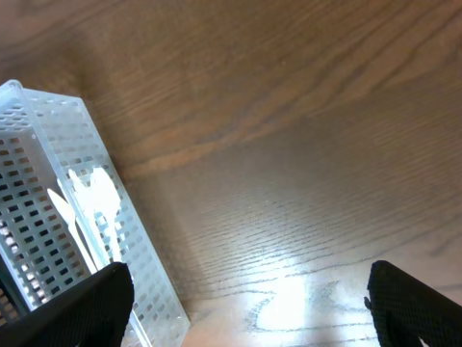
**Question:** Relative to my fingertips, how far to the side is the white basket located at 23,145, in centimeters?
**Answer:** Approximately 28.5 cm to the left.

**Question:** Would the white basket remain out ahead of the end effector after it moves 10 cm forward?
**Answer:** Yep

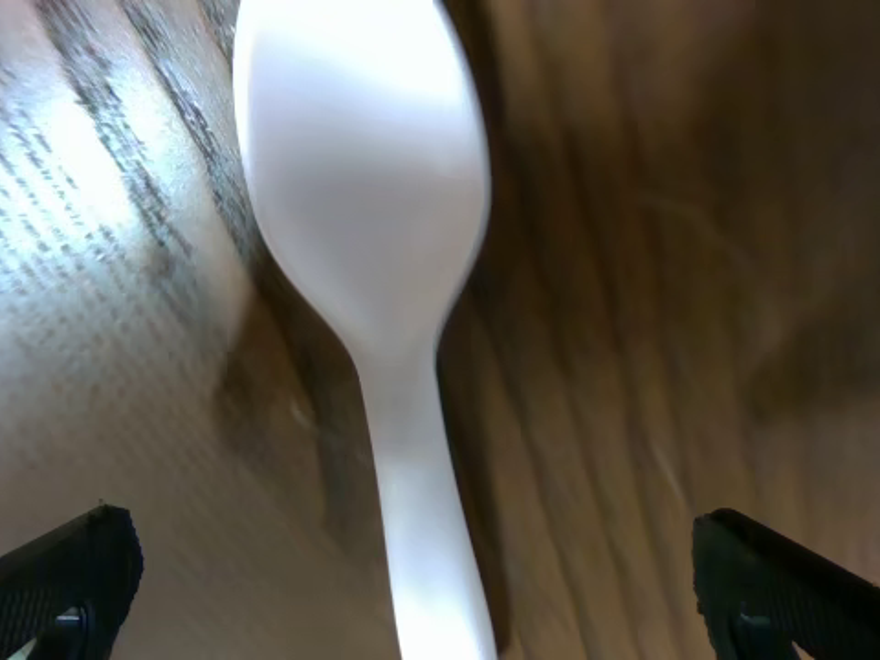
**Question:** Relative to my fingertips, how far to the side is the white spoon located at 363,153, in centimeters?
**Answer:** Approximately 0.5 cm to the left.

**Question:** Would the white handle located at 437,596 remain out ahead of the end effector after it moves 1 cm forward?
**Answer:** Yep

